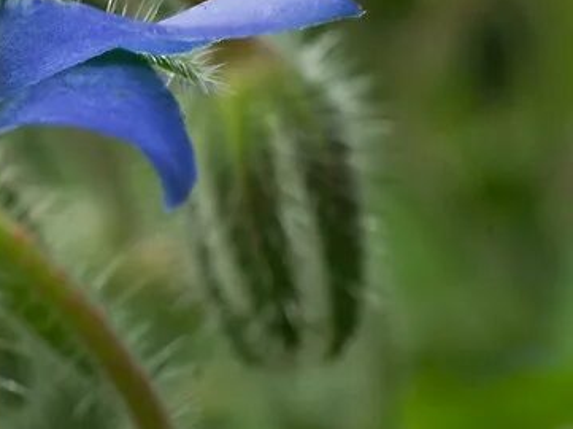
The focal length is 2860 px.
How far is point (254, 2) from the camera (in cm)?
7.1
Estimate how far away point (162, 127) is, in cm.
7.6
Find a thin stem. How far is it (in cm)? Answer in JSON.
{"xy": [96, 342], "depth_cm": 8.7}
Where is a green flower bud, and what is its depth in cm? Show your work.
Location: (281, 205)
Endpoints: (278, 53), (284, 358)
Span in the image = √((284 - 278)² + (358 - 53)²) = 305 px
Physical span ≈ 1.0 cm
Depth = focal length × physical span / span in the image = 2860 × 1.0 / 305 = 9.4 cm
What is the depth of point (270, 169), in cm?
9.5
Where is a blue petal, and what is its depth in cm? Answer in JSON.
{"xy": [94, 34], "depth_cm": 7.4}
